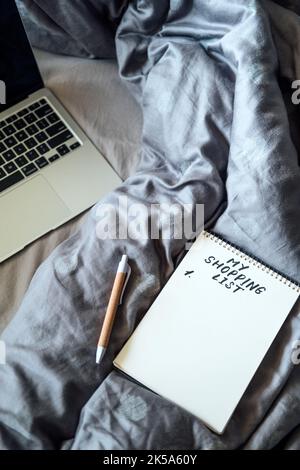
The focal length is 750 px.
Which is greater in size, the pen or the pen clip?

pen

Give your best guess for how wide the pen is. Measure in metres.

0.012

